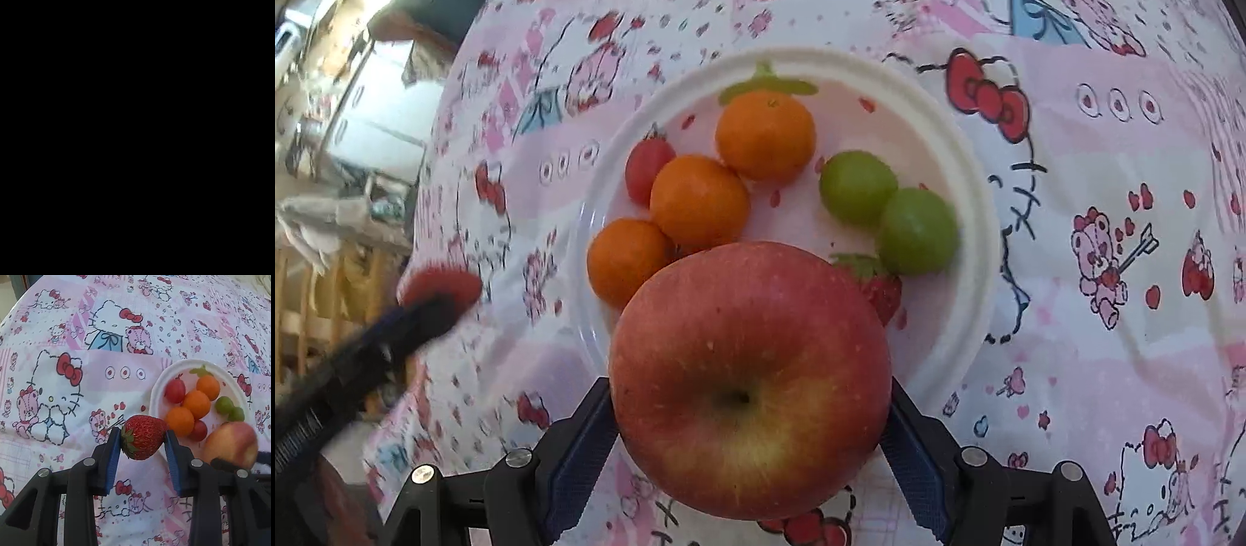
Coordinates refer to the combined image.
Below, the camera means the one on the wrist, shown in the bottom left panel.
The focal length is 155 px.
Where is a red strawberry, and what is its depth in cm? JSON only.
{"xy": [144, 440], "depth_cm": 11.1}
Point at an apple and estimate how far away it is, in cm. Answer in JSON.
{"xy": [232, 445], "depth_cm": 15.5}
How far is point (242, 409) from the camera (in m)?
0.234
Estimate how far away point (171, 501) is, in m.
0.177
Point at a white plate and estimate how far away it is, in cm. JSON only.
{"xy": [157, 393], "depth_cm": 21.3}
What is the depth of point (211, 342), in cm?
28.6
